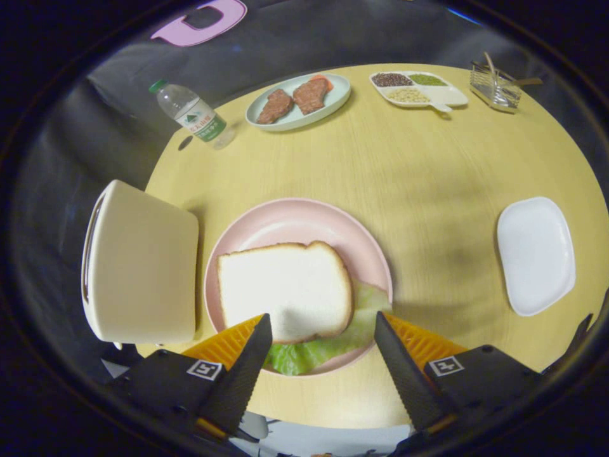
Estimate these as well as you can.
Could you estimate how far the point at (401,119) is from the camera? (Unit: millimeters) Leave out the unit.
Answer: 252
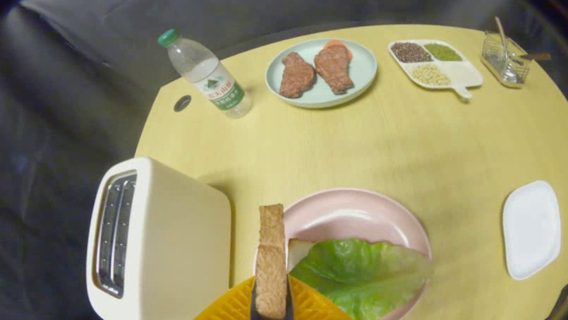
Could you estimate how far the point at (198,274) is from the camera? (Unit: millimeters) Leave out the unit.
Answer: 228
